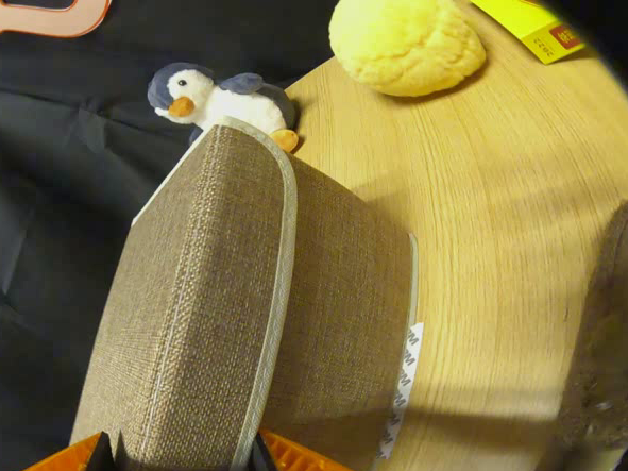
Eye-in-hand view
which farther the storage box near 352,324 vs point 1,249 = point 1,249
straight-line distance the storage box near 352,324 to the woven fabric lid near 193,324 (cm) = 10.8
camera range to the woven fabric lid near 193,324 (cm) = 12.2
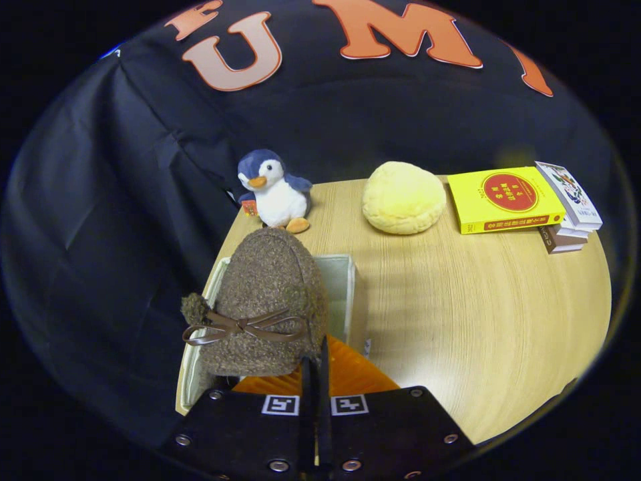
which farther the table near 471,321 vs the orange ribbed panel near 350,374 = table
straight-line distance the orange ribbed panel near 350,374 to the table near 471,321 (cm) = 31.9
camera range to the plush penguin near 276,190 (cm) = 45.9
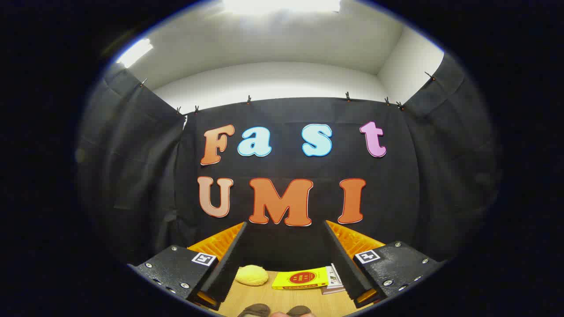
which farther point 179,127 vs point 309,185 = point 179,127
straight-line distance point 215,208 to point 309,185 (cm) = 66.0
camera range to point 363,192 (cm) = 80.1
